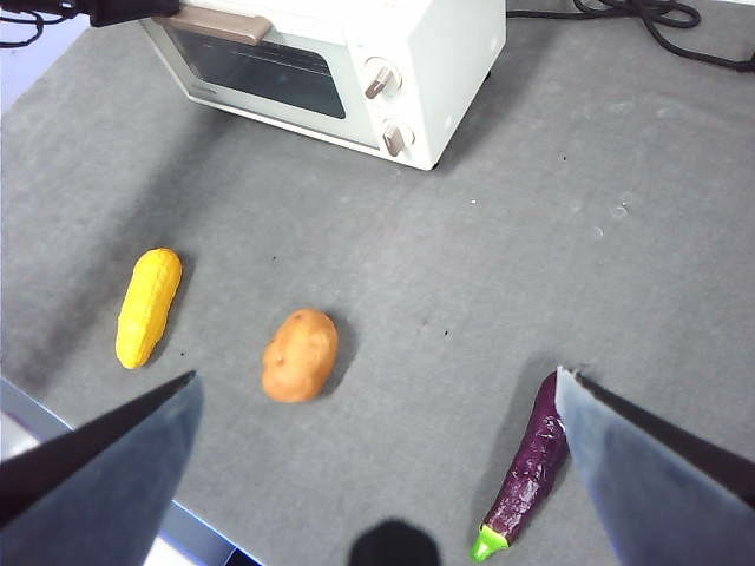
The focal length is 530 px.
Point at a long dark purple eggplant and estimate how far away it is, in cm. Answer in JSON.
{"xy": [531, 466], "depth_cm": 42.0}
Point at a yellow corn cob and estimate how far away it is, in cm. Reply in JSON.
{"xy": [149, 307], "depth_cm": 55.6}
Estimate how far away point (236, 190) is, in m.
0.651
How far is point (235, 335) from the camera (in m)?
0.561
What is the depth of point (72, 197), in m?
0.697
